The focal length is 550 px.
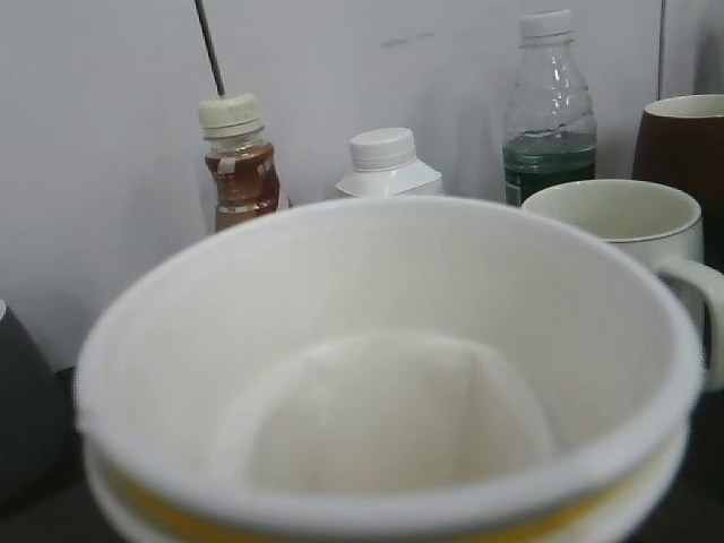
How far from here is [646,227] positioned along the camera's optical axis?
0.29 meters

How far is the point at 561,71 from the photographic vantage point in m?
0.35

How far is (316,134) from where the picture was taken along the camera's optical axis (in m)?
0.40

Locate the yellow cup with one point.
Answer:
[386, 385]

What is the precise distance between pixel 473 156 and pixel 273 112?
174mm

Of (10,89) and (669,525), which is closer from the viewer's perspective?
(669,525)

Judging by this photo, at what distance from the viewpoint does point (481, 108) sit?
0.45 m

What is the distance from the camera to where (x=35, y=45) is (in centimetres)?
31.6

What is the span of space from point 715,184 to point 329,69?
0.963 feet

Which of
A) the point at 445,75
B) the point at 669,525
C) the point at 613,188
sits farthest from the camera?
the point at 445,75

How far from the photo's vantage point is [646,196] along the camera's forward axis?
0.29 m

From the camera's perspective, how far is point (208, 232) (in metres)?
0.39

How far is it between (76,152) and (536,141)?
28.7 centimetres

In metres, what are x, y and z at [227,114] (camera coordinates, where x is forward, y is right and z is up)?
(0.282, -0.068, 0.070)

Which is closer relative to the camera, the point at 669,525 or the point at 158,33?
the point at 669,525

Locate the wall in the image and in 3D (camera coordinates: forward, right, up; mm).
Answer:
[102,169], at (350, -162, 52)

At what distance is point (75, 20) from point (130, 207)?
0.11m

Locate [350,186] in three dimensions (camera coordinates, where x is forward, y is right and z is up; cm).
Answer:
(34.0, -0.7, 4.1)

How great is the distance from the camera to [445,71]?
0.43m
